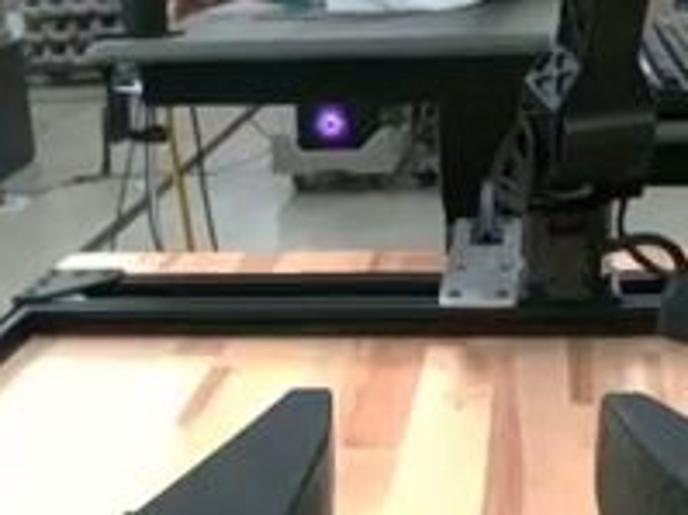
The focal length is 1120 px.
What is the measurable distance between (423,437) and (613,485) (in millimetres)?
506

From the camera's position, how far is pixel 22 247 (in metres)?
3.528

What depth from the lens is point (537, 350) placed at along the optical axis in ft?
2.307

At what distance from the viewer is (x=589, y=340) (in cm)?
71.0

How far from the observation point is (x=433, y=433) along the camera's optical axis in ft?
1.978

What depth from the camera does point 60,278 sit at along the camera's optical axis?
859mm

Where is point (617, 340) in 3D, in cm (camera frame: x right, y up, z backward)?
(17.3, -5.2, -70.7)

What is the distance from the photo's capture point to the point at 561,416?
616 millimetres

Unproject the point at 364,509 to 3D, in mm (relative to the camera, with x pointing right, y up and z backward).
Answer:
(10, -119, -534)

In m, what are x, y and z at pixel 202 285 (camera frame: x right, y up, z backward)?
(-0.103, -0.020, -0.825)

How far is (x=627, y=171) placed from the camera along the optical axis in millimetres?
682

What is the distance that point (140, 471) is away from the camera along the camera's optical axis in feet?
1.922

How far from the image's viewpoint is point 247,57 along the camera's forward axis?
101.6cm

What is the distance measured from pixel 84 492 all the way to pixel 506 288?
12.16 inches

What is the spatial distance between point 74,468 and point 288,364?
0.159 m

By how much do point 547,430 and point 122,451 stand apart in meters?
0.229

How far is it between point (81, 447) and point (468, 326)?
261mm
